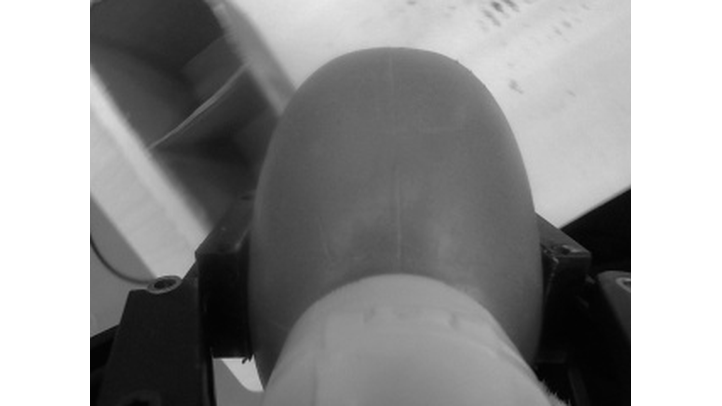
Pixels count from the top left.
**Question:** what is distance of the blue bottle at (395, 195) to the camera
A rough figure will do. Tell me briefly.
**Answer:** Somewhere near 7cm.

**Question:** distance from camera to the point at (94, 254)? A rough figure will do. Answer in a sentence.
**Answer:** The camera is 118cm from the point at (94, 254).

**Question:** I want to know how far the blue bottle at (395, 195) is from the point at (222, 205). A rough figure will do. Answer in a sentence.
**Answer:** That's roughly 26cm.

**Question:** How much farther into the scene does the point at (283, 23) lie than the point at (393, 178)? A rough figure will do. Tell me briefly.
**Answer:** Estimated 32cm.

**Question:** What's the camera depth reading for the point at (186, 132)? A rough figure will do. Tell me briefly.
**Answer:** Looks like 27cm.

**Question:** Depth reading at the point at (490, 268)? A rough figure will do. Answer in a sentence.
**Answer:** It's roughly 7cm from the lens.

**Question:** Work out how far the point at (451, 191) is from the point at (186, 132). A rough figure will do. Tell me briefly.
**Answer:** ~25cm

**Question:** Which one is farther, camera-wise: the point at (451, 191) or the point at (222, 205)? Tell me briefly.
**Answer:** The point at (222, 205), by depth.

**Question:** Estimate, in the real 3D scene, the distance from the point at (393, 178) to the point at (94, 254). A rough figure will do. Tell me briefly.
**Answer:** Around 145cm, point to point.

